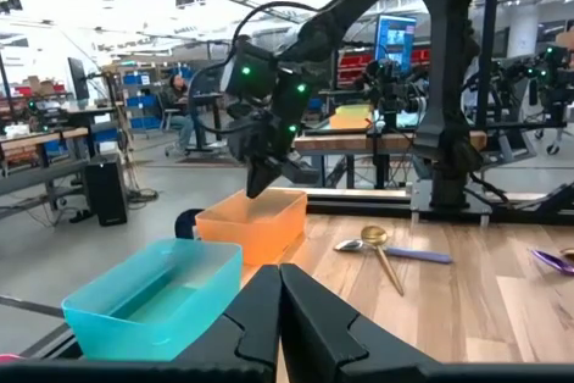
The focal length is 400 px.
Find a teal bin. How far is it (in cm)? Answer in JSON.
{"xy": [117, 331], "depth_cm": 35.4}
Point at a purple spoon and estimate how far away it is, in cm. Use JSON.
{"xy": [562, 266], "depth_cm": 48.8}
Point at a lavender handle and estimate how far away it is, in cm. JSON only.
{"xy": [423, 255], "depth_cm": 55.6}
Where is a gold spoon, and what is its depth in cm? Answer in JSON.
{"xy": [372, 234], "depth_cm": 62.8}
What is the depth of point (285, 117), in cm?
57.4
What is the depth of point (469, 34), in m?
0.614
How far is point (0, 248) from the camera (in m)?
3.327
